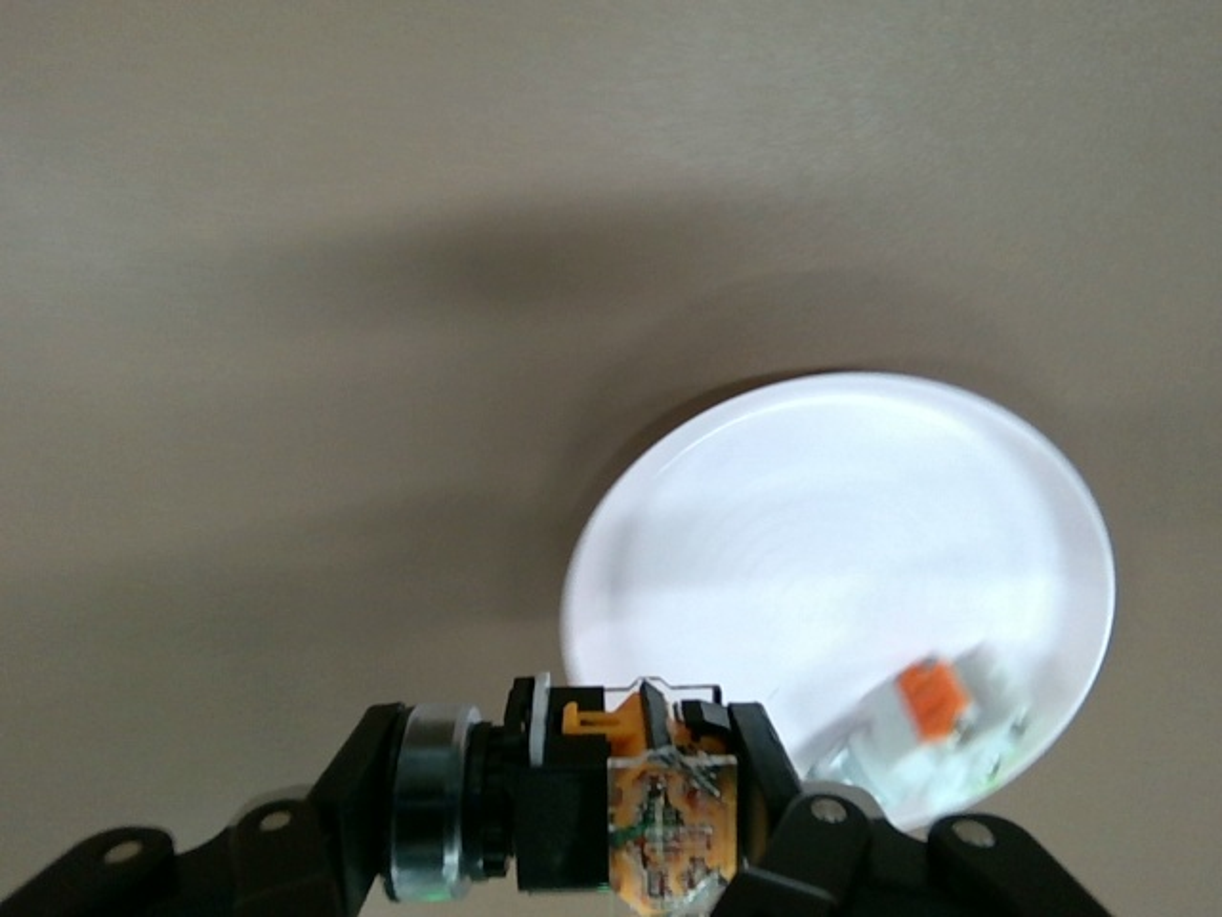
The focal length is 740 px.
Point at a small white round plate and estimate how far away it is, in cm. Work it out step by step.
Position in the image: (833, 530)
Opposite edges: (624, 472), (1092, 679)
Size in pixels = √((1092 - 624)² + (679 - 472)²) = 512 px
Real size ≈ 18.1 cm
Distance = focal length · real size / size in pixels = 740 · 18.1 / 512 = 26.2 cm
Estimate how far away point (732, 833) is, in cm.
13.3
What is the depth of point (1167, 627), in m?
0.266
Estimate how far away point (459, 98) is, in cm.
22.0
